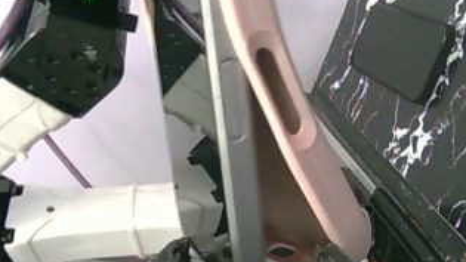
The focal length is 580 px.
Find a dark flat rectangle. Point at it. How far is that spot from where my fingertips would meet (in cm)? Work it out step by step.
Where the fingertips would meet: at (252, 253), depth ≈ 14.9 cm
Dark flat rectangle: at (403, 52), depth ≈ 56.7 cm
Forward = object depth - fingertip depth = 56.7 - 14.9 = 41.8 cm
Right of the fingertips ≈ 14.3 cm
Down from the fingertips ≈ -14.1 cm
Distance = √(forward² + right² + down²) = √(41.8² + 14.3² + (-14.1)²) = 46.4 cm
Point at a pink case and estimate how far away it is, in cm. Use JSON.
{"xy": [277, 98], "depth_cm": 12.9}
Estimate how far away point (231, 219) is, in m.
0.129
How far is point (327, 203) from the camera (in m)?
0.139
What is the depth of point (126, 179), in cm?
81.6
